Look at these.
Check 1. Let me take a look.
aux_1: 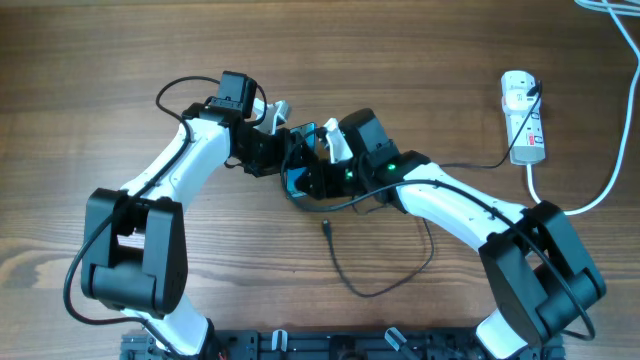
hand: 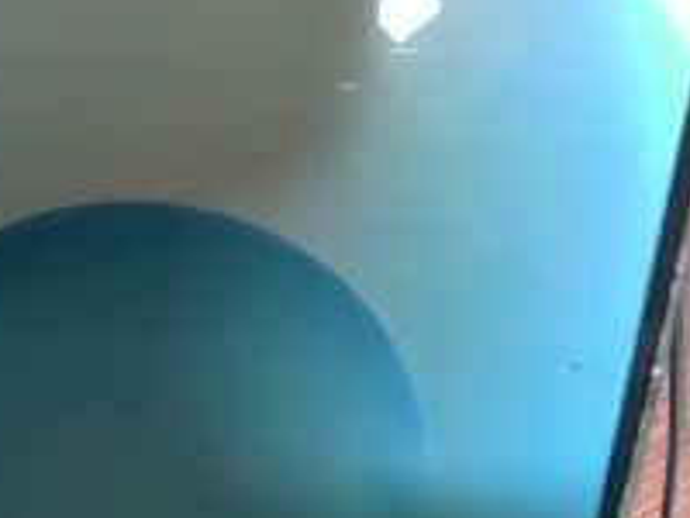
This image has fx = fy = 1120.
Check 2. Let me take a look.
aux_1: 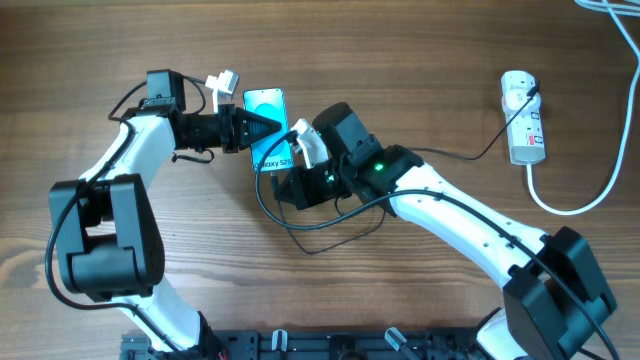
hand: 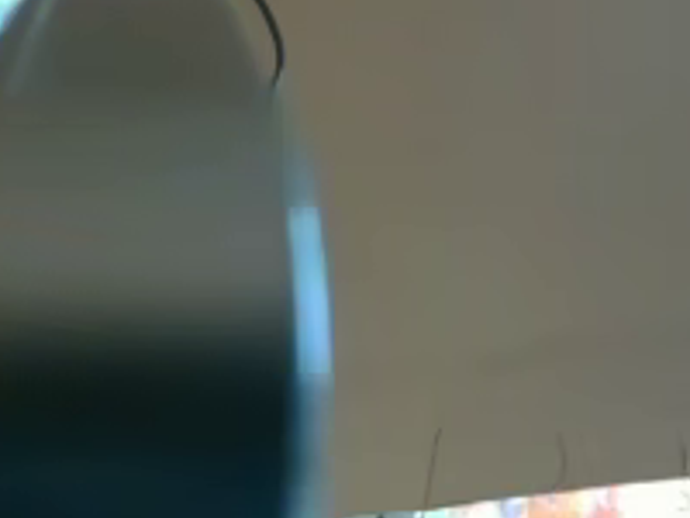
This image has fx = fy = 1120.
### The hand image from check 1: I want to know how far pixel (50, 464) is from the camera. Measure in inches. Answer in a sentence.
It's 3.0 in away.

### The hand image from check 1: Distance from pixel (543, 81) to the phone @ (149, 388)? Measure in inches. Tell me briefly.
Somewhere around 1.2 in.

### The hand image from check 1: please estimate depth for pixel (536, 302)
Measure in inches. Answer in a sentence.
That's 3.1 in.

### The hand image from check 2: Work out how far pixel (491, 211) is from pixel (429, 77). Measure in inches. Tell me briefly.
About 4.4 in.

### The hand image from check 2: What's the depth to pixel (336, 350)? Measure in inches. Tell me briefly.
36.1 in.

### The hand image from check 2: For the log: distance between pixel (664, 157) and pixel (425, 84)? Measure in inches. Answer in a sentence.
They're about 7.1 in apart.

